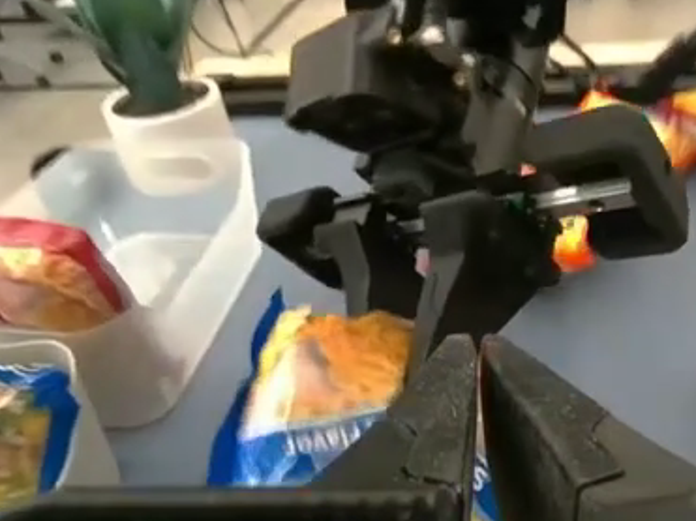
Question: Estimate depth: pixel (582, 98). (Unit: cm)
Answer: 59.2

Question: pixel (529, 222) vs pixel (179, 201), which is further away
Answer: pixel (179, 201)

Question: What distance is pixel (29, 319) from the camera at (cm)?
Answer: 28.8

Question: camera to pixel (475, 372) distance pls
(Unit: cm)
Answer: 8.8

